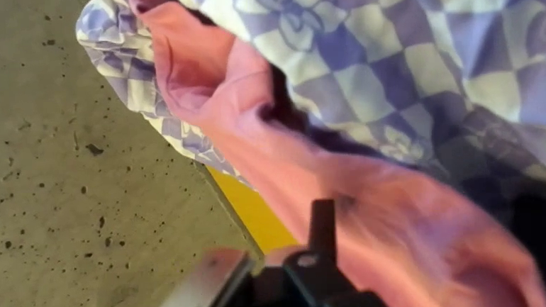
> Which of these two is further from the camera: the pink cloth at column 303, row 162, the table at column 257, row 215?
The table
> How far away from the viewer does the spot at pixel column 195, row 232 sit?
42.6 centimeters
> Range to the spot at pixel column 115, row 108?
37.2 centimeters
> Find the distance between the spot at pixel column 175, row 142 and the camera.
29.4 centimeters
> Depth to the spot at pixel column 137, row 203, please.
39.0 centimeters
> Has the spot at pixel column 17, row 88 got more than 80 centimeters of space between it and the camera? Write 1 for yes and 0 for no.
0
